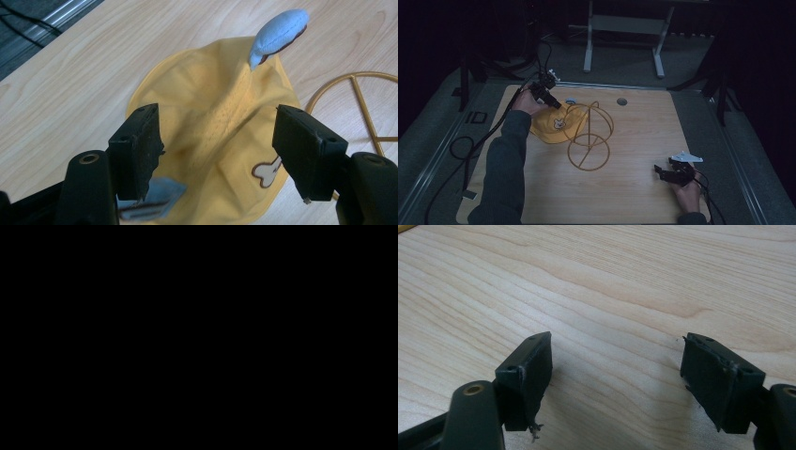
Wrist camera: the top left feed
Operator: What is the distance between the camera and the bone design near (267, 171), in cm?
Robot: 15.3
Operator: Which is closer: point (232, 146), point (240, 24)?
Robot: point (232, 146)
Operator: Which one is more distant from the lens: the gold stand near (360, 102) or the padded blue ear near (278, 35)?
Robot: gold stand
